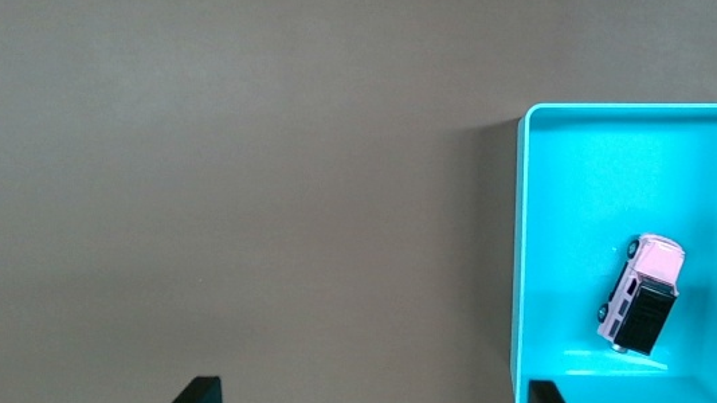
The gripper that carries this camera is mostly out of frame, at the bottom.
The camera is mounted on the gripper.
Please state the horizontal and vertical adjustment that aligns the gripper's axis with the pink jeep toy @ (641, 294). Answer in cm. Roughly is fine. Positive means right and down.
25, 8
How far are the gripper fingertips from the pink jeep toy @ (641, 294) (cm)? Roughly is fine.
44
